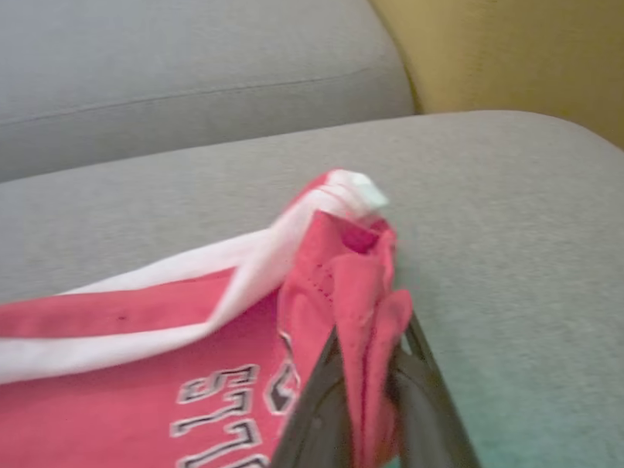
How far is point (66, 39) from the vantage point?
438 mm

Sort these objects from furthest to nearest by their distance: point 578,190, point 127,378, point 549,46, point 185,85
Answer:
1. point 185,85
2. point 549,46
3. point 578,190
4. point 127,378

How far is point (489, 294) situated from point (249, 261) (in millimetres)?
108

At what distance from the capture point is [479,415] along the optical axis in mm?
129

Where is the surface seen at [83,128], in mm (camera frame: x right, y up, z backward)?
(-217, 100, -412)

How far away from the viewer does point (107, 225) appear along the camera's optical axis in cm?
22.1

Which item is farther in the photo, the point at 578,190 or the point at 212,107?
the point at 212,107

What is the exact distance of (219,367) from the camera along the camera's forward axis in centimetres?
14.1

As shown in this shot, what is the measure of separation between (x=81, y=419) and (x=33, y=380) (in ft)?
0.090

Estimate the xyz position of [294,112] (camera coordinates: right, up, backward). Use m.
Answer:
(-0.017, 0.126, -0.423)

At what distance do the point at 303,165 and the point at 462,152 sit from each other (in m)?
0.106

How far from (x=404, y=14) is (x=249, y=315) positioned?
437 mm

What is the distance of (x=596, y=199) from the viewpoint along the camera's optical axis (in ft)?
0.692

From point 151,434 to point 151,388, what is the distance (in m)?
0.016

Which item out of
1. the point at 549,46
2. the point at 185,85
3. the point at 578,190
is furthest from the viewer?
the point at 185,85

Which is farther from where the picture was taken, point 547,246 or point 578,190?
point 578,190

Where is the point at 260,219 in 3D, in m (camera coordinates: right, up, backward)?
(-0.026, 0.007, -0.213)

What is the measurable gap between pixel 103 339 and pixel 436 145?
0.221 metres

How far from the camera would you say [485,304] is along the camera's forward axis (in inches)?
6.36

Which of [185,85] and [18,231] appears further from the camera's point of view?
[185,85]

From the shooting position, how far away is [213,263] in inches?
6.44

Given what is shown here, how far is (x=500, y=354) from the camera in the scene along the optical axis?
144 millimetres

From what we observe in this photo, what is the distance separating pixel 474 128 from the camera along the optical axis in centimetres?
27.9
